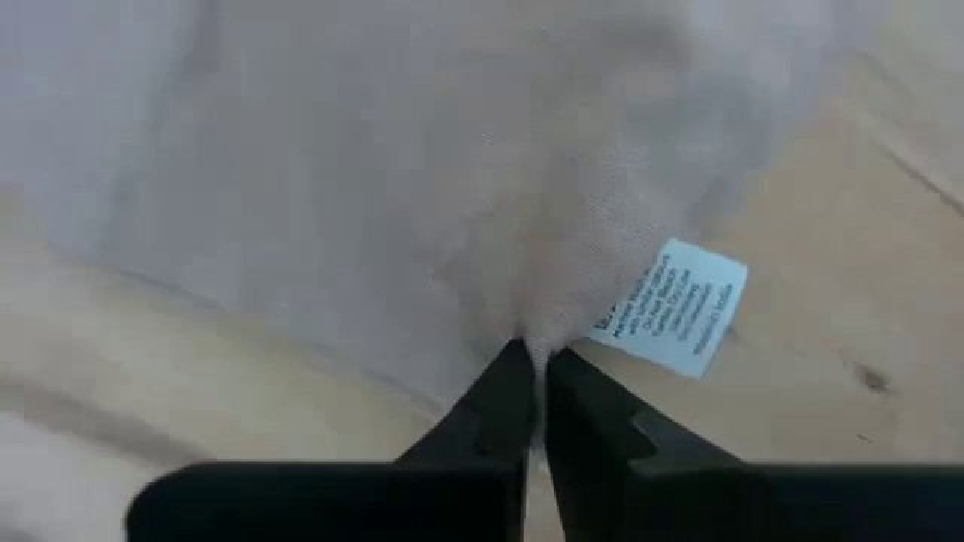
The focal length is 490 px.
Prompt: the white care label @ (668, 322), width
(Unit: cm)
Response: Close to 2.4 centimetres.

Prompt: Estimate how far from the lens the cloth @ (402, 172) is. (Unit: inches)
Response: 4.1 inches, roughly.

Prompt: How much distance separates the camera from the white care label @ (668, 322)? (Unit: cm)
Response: The depth is 11.2 centimetres.

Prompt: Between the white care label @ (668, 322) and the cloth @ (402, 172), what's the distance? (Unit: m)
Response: They're about 0.068 metres apart.

